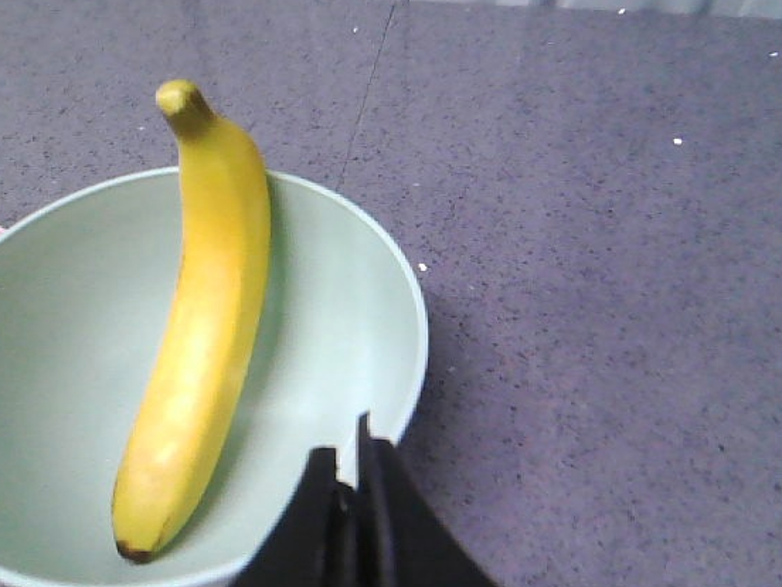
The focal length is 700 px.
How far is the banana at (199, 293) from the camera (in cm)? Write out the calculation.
Physical size ≈ 17.2 cm
Opposite edges: (173, 537), (219, 116)
Size in pixels = √((219 − 173)² + (537 − 116)²) = 424 px
Depth = focal length × physical size ÷ size in pixels = 700 × 17.2 ÷ 424 = 28.4 cm
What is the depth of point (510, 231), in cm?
42.7
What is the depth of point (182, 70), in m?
0.552
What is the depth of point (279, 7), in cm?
60.6
